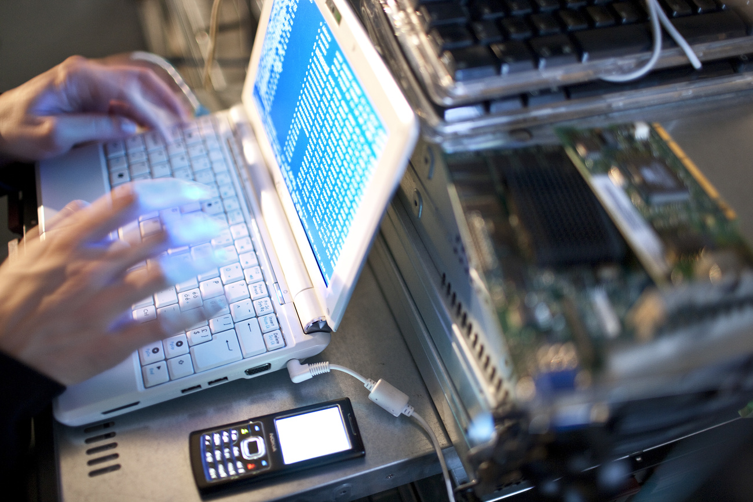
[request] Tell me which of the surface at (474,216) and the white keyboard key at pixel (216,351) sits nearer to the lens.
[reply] the surface at (474,216)
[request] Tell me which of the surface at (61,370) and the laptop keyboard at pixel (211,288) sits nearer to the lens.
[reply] the surface at (61,370)
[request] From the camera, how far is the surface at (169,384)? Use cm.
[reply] 40 cm
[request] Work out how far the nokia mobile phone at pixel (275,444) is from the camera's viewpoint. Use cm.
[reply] 39 cm
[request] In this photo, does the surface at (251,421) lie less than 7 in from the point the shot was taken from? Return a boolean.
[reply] false
